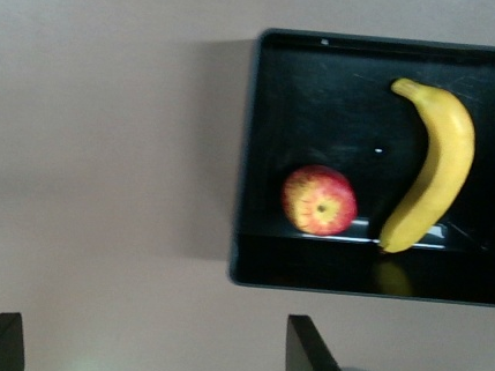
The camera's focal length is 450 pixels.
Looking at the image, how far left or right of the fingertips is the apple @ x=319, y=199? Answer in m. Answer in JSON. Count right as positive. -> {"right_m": 0.14}
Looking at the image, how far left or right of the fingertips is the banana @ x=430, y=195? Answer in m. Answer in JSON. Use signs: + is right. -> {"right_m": 0.27}
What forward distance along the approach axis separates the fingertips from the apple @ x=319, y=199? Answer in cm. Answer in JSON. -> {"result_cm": 28}
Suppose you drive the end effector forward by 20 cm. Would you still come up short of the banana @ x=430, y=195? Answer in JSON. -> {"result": true}
